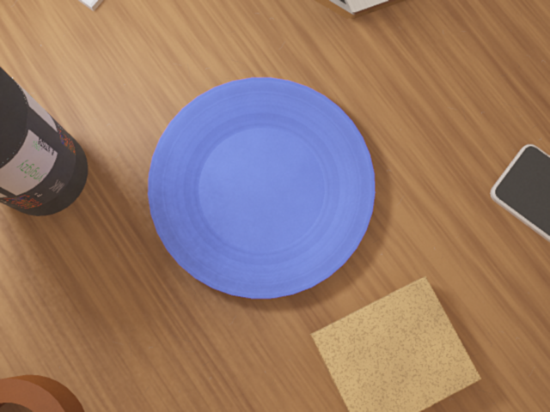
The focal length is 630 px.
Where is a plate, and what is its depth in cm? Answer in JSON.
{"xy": [261, 187], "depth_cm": 60.7}
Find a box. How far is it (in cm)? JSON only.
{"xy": [395, 353], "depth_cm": 55.2}
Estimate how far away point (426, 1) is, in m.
0.650
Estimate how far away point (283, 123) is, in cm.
61.6
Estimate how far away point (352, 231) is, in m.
0.584
